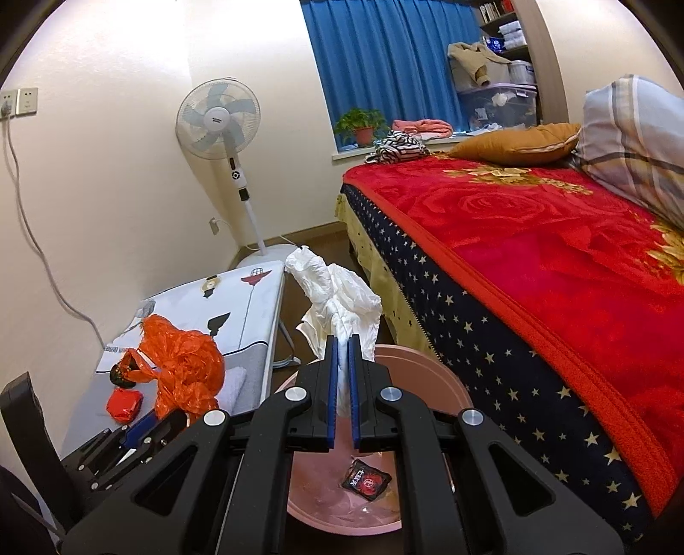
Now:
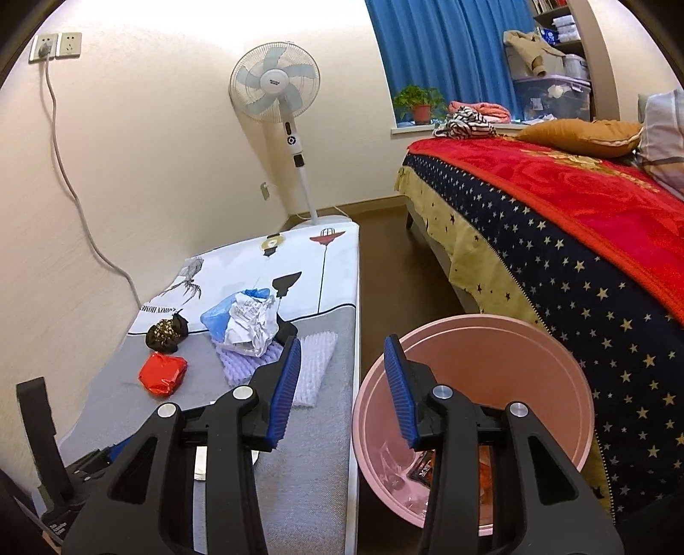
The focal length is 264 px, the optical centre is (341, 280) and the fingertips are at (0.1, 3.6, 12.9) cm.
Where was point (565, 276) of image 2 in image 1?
[440, 308]
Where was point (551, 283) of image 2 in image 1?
[432, 314]
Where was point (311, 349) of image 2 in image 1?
[226, 380]
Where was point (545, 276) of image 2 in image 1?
[428, 307]
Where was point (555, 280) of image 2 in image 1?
[434, 312]
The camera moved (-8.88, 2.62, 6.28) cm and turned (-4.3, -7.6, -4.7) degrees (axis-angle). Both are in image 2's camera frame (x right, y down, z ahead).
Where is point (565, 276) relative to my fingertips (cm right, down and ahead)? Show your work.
In image 1: (440, 308)
Lens distortion: too large to triangulate
Depth by eye ~ 19.9 cm
Right of the camera ~ 23.3 cm
Down from the camera ~ -0.5 cm
From the fingertips = (right, down, depth) - fingertips = (23.3, -0.5, 19.9) - (0.1, 3.6, 12.9) = (23.2, -4.1, 7.0) cm
Between the fingers? no
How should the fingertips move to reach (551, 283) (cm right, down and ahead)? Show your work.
In image 1: (432, 314)
Lens distortion: too large to triangulate
Depth by eye ~ 22.6 cm
Right of the camera ~ 23.5 cm
Down from the camera ~ 0.3 cm
From the fingertips = (right, down, depth) - fingertips = (23.5, 0.3, 22.6) - (0.1, 3.6, 12.9) = (23.4, -3.3, 9.7) cm
Between the fingers? no
